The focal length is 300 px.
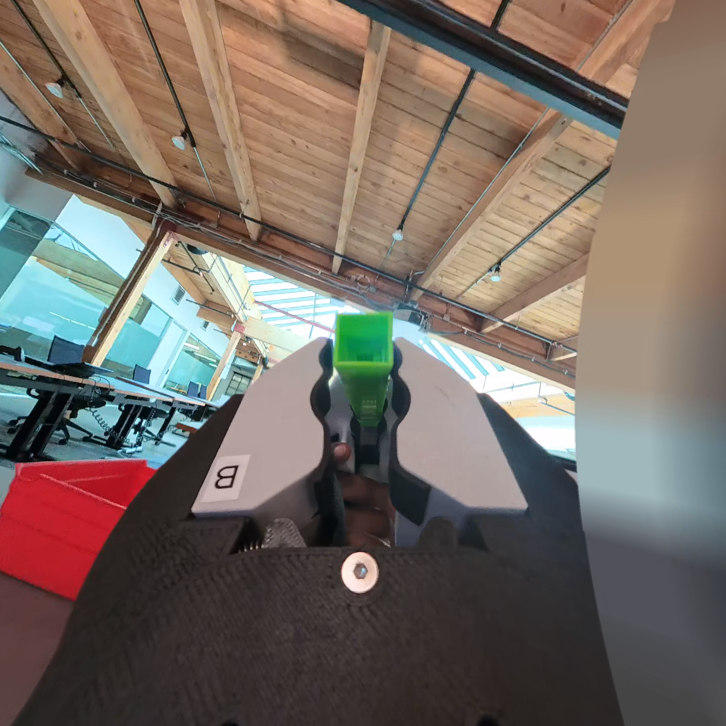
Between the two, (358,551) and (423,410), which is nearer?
(358,551)

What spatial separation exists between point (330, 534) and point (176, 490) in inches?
5.32

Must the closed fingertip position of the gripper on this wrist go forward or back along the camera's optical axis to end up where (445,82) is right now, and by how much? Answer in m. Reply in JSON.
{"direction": "forward", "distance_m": 1.995}

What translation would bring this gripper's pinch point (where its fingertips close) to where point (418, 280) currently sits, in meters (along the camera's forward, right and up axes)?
(4.331, 0.815, 1.210)

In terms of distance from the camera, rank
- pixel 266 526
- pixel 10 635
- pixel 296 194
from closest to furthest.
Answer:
pixel 266 526
pixel 10 635
pixel 296 194

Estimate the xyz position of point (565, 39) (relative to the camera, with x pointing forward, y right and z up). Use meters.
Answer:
(1.752, 1.162, 1.863)

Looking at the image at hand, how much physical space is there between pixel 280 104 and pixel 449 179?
64.52 inches

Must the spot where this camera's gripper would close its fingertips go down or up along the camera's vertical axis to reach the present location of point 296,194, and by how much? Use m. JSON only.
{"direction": "up", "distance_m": 2.018}

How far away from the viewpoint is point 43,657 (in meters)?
0.253

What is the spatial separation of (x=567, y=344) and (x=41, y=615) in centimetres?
548.3

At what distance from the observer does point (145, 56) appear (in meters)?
2.665

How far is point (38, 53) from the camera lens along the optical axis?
297.7 cm

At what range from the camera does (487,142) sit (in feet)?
7.920

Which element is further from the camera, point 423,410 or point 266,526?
point 423,410

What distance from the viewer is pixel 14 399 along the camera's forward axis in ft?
14.067

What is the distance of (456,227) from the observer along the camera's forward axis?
3.322 m

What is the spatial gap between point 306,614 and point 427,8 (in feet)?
7.572

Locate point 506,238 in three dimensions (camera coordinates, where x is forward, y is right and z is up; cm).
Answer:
(325.9, 153.6, 132.9)

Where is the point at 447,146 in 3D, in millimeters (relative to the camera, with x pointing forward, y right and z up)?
(2556, 712, 1813)

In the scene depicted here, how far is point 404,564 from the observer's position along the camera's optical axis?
5.0 cm

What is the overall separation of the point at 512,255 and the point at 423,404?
395.0 cm

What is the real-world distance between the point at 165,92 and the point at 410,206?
8.569 ft

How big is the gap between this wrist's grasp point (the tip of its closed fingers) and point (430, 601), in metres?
0.108

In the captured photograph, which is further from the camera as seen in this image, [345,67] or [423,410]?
[345,67]

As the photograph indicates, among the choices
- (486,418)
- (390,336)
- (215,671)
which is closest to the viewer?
(215,671)

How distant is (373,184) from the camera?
3160 millimetres

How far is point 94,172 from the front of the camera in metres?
4.305
